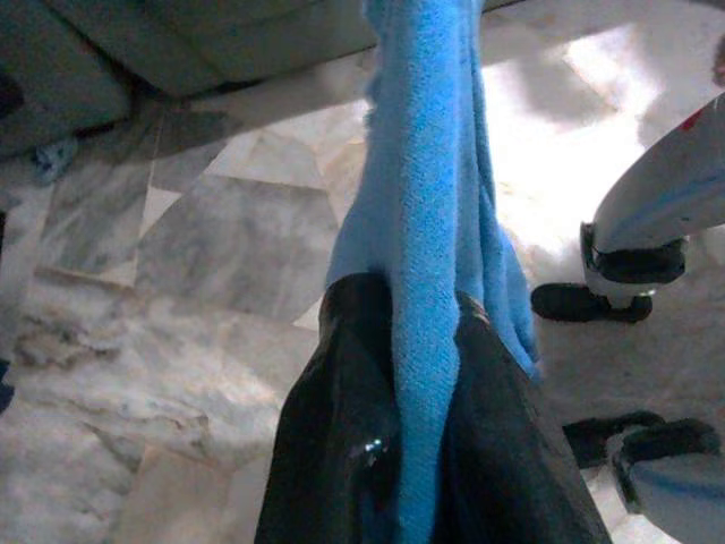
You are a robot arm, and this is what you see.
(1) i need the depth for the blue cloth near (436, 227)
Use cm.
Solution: 6.5 centimetres.
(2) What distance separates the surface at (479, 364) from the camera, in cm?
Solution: 6.2 centimetres.
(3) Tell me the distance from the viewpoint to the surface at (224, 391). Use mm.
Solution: 923 millimetres.
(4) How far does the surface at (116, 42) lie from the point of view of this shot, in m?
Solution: 0.934 metres.
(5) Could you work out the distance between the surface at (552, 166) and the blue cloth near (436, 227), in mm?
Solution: 948 millimetres.
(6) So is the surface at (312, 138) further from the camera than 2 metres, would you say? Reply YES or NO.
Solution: NO.
